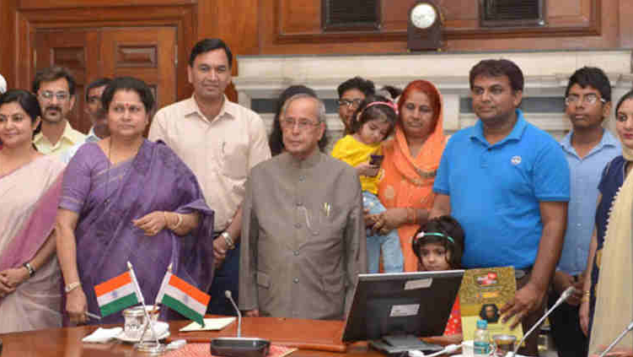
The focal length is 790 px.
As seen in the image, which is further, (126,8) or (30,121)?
(126,8)

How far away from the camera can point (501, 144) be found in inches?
115

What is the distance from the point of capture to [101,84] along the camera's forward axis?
4.02 metres

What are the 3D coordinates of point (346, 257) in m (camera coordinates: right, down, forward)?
(0.11, 0.30, 2.99)

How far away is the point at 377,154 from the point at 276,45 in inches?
84.7

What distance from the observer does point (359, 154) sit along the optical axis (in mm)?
3505

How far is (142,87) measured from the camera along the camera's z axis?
9.98 feet

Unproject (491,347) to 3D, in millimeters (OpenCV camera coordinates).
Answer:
(474, 456, 2138)

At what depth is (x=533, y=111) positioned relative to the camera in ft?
15.4

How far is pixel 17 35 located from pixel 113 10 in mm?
785

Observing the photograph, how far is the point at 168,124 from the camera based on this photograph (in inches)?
136

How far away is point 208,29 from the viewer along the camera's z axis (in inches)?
216

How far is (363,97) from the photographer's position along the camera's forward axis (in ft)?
13.3

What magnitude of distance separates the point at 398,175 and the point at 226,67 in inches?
35.4

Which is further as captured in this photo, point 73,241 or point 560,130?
point 560,130

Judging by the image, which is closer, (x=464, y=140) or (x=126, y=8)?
(x=464, y=140)

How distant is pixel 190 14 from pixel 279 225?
3.01 meters

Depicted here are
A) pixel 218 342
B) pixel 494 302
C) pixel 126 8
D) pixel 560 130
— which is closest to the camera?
pixel 218 342

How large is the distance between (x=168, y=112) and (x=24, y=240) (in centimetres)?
82

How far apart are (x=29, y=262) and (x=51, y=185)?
0.32 m

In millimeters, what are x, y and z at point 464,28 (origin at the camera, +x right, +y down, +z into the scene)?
(957, -968, 5096)

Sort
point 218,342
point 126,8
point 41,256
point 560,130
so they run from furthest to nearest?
point 126,8 → point 560,130 → point 41,256 → point 218,342

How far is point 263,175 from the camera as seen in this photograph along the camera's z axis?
3.07m
